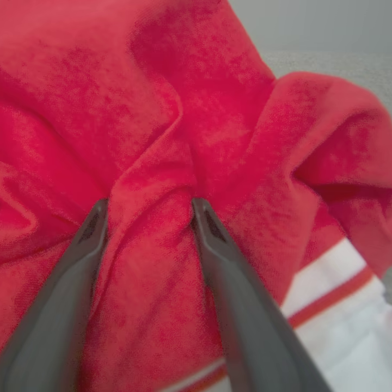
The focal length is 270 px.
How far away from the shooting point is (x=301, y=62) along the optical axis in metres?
0.201

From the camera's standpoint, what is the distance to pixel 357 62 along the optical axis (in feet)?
0.668

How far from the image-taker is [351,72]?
0.630 feet

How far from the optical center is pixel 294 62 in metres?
0.202
